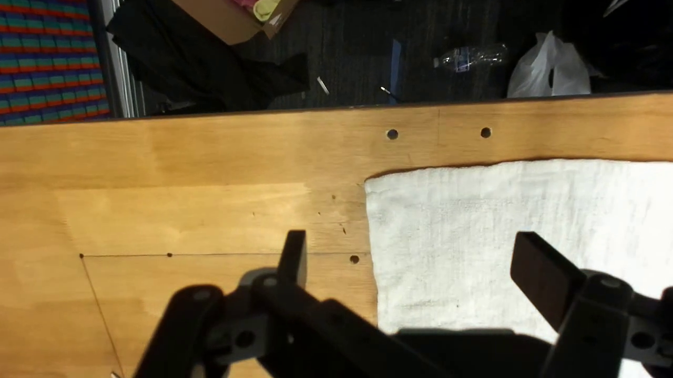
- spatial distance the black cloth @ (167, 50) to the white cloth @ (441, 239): 110.4 cm.
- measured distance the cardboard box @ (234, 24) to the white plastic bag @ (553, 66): 84.6 cm.
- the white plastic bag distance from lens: 102.8 cm.
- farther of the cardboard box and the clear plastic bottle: The clear plastic bottle.
